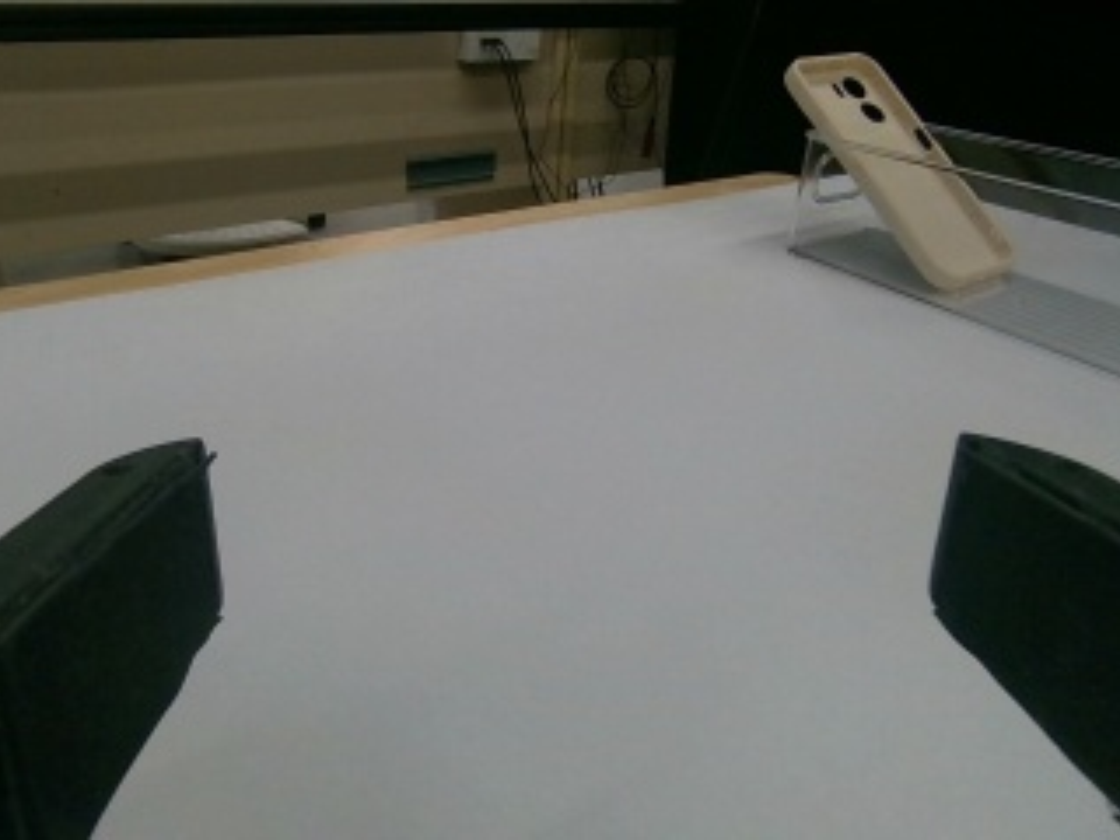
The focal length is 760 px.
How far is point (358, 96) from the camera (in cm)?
143.8
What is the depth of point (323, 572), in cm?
22.6
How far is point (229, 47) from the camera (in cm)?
128.4
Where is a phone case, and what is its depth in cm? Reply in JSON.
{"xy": [855, 110], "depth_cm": 47.7}
